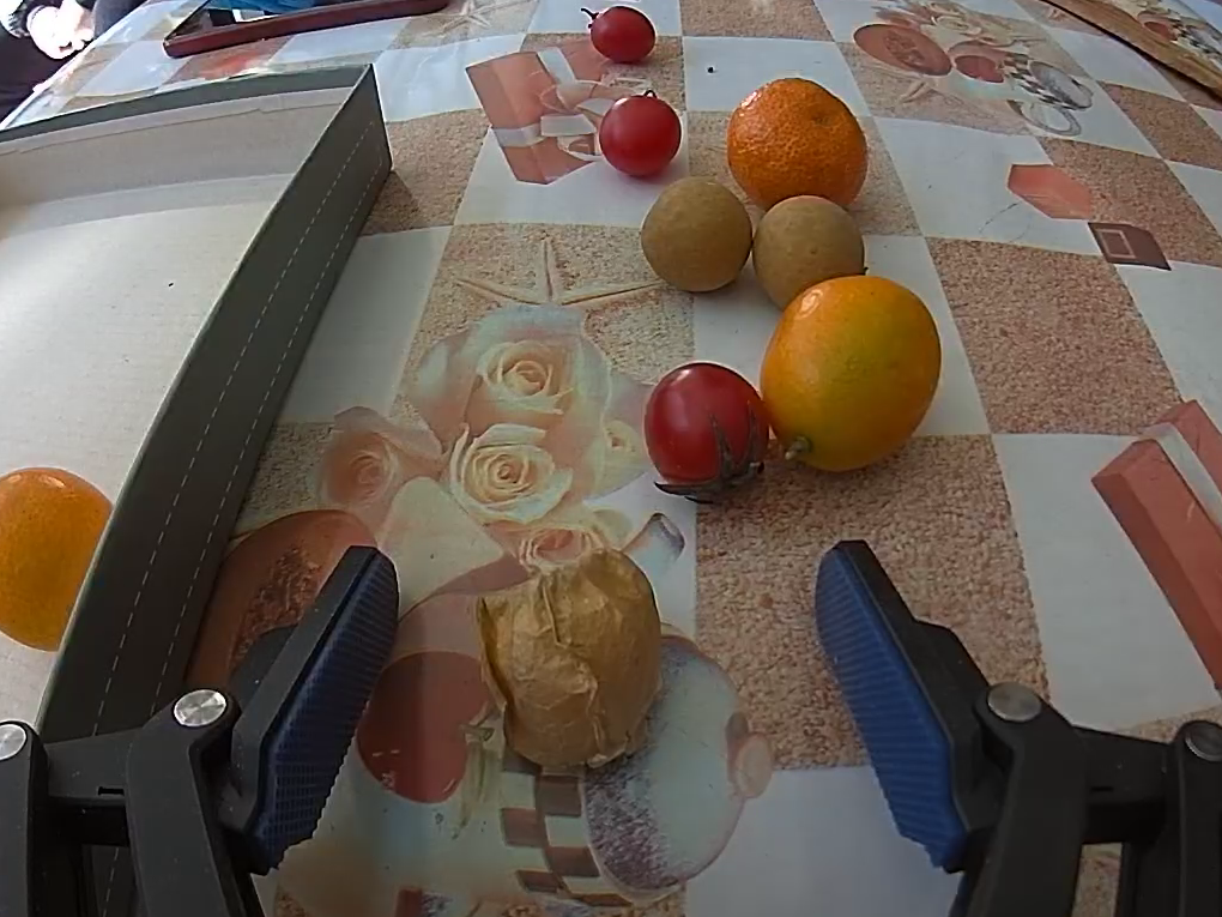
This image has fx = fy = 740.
(1) Would the small brown fruit at (x=697, y=230) go between two walls 40mm apart?
Solution: yes
